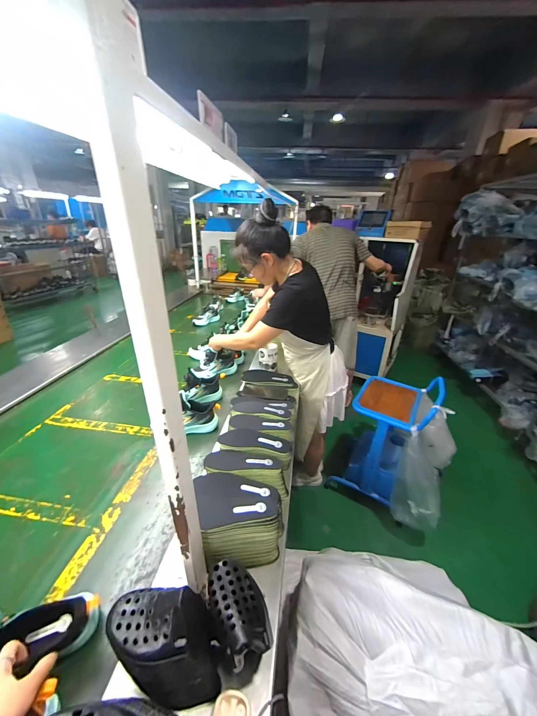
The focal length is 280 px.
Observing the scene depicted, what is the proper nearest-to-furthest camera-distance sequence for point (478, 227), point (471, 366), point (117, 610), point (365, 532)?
point (117, 610), point (365, 532), point (478, 227), point (471, 366)

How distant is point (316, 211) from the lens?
181.1 centimetres

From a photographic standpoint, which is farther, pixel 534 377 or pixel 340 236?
pixel 534 377

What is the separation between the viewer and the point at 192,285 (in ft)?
8.751

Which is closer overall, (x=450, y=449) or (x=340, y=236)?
(x=450, y=449)

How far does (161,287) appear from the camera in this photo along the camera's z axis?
0.920ft

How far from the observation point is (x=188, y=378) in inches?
39.86

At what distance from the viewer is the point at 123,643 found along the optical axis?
1.172ft

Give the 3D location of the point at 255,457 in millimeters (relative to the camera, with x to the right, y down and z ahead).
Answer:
(-30, 233, 648)

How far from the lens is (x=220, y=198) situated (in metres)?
2.379

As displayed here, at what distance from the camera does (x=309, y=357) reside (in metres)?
1.156

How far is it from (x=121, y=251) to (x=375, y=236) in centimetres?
228.1

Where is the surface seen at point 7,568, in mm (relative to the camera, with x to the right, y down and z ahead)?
(-521, 419, 555)

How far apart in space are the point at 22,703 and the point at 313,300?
1.066 metres

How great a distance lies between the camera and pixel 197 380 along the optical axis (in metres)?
1.012

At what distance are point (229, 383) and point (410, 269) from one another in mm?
1687

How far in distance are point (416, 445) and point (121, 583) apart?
108.7cm

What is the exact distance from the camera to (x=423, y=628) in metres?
0.607

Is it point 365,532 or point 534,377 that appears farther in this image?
point 534,377

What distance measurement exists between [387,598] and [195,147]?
104.95 inches

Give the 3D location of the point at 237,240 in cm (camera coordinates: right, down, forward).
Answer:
(-11.0, -42.2, 100.0)

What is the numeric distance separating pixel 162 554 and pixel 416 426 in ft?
3.285

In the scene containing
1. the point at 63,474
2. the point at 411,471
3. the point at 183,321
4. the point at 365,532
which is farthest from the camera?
the point at 183,321
